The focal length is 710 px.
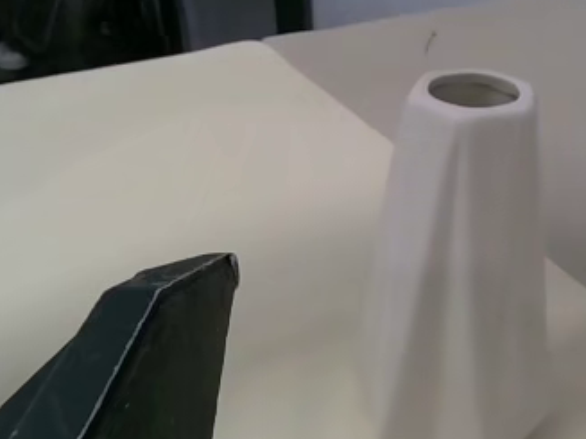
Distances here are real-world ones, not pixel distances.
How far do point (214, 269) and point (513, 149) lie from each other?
0.149 meters

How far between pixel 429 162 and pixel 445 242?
0.028 metres

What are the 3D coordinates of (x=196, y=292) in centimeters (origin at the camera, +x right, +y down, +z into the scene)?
(-1.1, 0.9, 8.8)

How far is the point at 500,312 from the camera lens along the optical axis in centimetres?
24.2

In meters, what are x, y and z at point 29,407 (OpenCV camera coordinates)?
(-0.023, 0.017, 0.066)

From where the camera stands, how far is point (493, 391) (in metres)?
0.254

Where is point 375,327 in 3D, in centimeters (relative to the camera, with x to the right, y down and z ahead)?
(3.2, 4.1, 26.6)

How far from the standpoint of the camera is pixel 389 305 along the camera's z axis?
25.3 cm

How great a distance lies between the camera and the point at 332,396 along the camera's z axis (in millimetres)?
320

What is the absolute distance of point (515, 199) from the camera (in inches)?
8.94

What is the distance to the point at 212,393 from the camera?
9.5 centimetres

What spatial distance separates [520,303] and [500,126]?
7.1cm

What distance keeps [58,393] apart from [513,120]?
0.179 meters

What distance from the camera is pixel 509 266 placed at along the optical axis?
237 millimetres

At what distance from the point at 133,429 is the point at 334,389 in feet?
0.860

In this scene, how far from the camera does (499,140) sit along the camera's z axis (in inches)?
8.46

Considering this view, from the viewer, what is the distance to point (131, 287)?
8.2 cm
